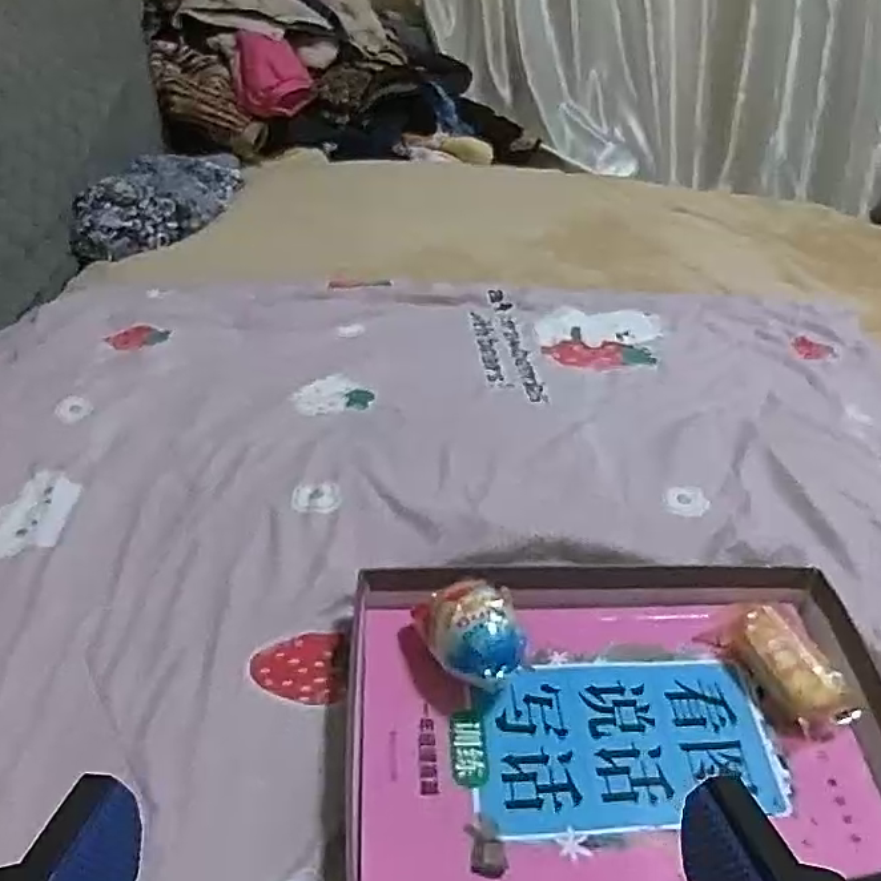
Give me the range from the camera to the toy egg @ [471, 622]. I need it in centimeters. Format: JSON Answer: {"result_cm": 43.8}
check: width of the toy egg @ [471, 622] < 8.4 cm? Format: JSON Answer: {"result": true}
